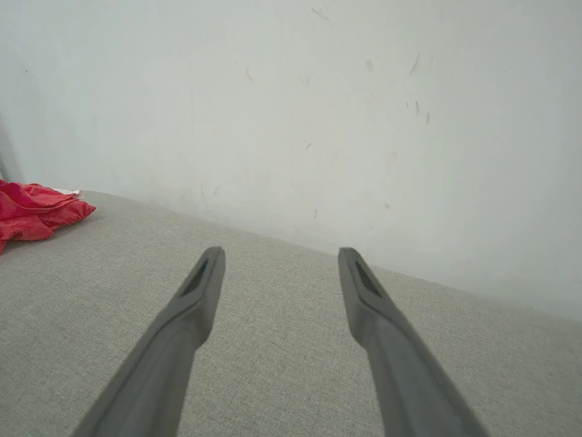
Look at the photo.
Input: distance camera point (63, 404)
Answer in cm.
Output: 20.5 cm.
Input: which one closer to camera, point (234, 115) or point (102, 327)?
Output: Point (102, 327).
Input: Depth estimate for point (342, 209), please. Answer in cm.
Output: 56.7 cm.
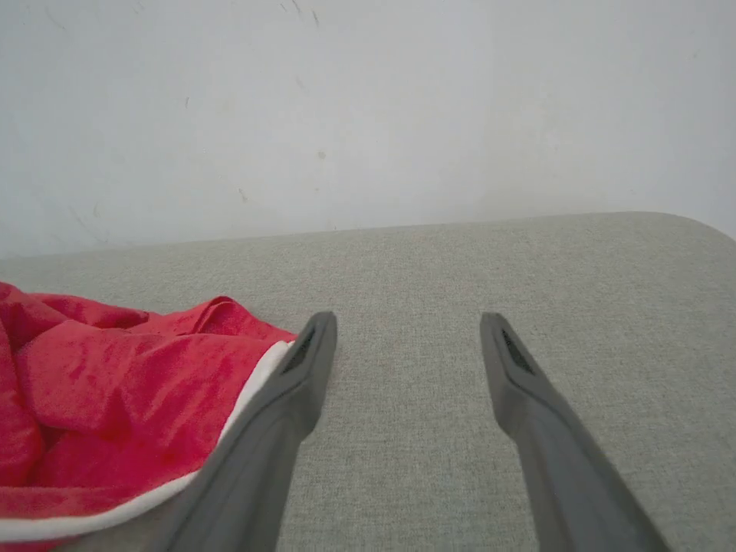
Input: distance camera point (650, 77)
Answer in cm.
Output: 43.1 cm.
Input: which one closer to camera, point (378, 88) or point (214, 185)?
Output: Point (378, 88).
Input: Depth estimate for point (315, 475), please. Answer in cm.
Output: 18.8 cm.
